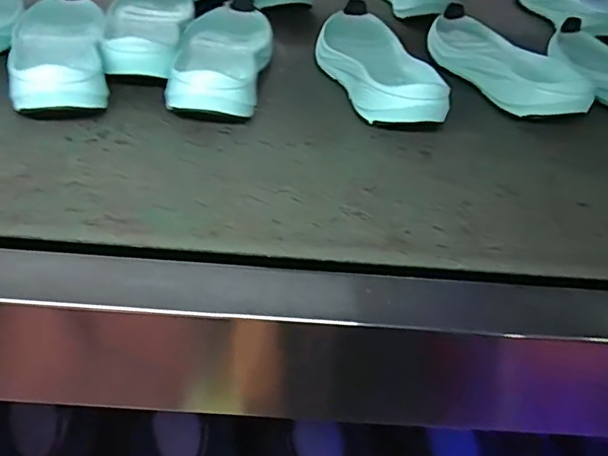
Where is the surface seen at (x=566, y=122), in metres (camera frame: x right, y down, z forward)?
(0.234, -0.094, 0.534)

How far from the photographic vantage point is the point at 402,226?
1.220ft

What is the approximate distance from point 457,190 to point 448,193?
0.40 inches

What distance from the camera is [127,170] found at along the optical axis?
368mm

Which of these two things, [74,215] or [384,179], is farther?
[384,179]

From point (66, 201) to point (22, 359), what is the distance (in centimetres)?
39.7

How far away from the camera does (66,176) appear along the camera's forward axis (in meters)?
0.35

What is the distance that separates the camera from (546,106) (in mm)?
521

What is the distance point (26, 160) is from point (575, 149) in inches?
17.60

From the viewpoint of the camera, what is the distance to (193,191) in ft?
1.20

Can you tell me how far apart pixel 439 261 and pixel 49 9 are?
17.70 inches

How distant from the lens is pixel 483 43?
644 millimetres

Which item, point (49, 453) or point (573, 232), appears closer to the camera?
point (573, 232)

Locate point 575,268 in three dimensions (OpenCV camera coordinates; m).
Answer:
(0.173, 0.028, 0.371)

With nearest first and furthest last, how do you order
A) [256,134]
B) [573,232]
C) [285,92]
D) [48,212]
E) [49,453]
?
[48,212] < [573,232] < [256,134] < [285,92] < [49,453]

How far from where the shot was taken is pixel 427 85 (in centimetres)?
47.2

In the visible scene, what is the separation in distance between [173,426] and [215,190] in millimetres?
433

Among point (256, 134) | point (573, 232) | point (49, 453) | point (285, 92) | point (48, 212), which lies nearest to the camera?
point (48, 212)

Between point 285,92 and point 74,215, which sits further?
point 285,92

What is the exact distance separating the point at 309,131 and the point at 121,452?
471 mm

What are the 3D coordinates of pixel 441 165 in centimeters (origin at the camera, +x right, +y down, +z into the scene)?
(10.7, -4.8, 44.8)

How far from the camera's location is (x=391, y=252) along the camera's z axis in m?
0.35

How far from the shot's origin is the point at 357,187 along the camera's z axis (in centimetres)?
40.3
